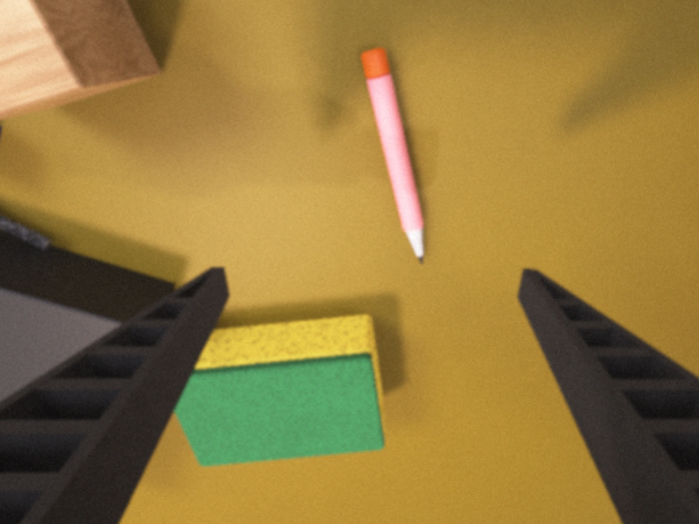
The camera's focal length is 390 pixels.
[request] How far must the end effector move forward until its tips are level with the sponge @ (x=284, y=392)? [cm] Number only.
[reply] 3.5
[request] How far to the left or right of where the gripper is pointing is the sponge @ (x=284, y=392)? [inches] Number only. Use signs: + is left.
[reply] 1.8
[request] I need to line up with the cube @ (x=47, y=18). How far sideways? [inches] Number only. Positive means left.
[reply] 3.7
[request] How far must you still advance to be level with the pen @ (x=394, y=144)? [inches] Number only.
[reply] 2.5
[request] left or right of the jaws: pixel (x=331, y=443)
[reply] left
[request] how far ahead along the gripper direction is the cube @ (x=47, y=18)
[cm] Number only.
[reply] 2.3
